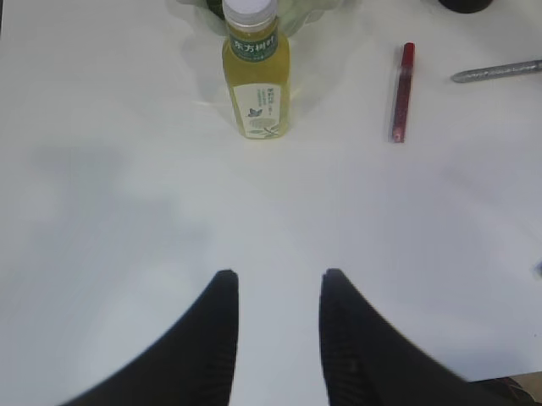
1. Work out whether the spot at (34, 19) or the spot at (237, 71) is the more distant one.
the spot at (34, 19)
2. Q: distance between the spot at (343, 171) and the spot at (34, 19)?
about 44.7 centimetres
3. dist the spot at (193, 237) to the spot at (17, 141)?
about 24.5 centimetres
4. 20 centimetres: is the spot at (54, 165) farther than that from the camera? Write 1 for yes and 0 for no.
1
